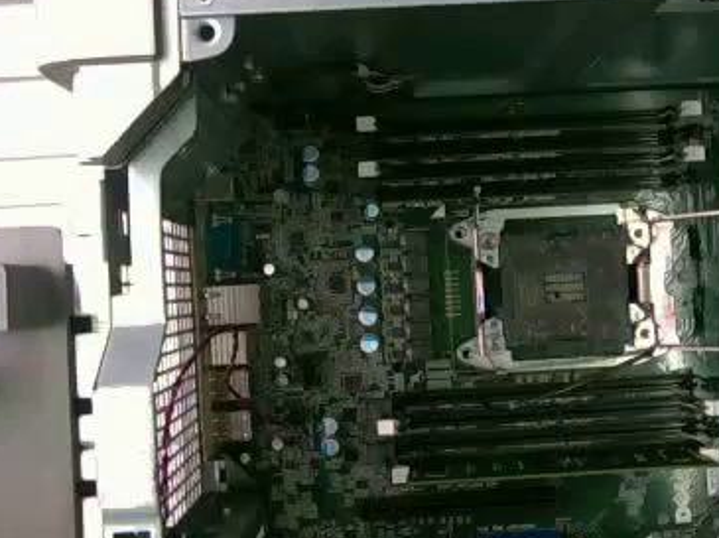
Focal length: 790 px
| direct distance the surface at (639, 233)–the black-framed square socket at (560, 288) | 4 cm |
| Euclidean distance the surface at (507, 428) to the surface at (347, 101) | 17 cm |
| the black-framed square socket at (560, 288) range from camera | 36 cm |
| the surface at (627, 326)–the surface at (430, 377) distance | 9 cm |
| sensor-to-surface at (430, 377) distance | 36 cm |
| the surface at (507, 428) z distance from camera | 36 cm |
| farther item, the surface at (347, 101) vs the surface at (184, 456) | the surface at (347, 101) |
